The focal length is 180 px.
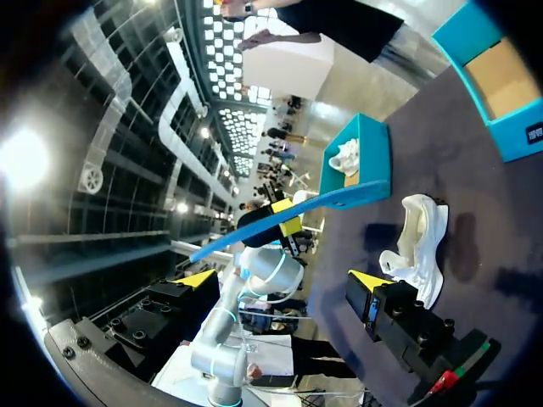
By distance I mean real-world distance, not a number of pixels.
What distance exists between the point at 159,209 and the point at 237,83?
5618 millimetres

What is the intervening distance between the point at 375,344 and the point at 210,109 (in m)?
8.84

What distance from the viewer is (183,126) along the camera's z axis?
17.822 ft

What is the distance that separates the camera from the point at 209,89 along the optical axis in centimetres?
586.6

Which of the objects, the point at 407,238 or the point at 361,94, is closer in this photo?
the point at 407,238

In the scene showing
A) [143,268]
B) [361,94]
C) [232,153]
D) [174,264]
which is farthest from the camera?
[232,153]

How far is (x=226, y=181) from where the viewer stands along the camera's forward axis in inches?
305.98

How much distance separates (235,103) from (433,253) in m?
8.34

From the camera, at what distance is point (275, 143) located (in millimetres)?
6830

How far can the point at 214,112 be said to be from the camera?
6.83m

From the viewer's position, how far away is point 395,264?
30.3 cm

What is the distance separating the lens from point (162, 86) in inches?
138.34

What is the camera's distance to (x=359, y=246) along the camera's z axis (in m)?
0.66

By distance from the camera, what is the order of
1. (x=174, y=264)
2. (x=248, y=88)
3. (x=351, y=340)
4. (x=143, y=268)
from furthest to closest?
(x=174, y=264)
(x=248, y=88)
(x=143, y=268)
(x=351, y=340)

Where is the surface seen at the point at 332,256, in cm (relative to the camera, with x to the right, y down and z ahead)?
(25.1, 24.8, 87.7)

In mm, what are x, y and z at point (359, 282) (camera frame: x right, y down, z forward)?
(46, 45, 94)

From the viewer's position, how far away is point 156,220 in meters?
5.28

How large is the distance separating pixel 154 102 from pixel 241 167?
4708 millimetres

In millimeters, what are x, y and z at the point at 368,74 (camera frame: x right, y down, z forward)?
(1384, -2186, 2046)

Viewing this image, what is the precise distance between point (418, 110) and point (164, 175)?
22.292ft

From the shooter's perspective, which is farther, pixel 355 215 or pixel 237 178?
pixel 237 178

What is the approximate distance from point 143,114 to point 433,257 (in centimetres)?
597.3

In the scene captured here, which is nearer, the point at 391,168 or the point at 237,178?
the point at 391,168
